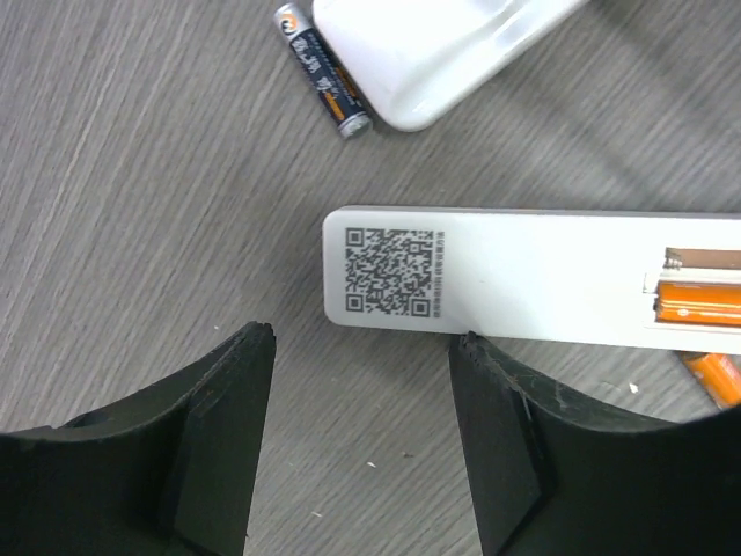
In image pixels, stepping by dx = x of the white casing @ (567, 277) minus x of the orange battery @ (690, 304) moves you which way, right or left?
=> left
Which is nearer the right edge of the frame, the white casing or the orange battery @ (690, 304)?
=> the orange battery
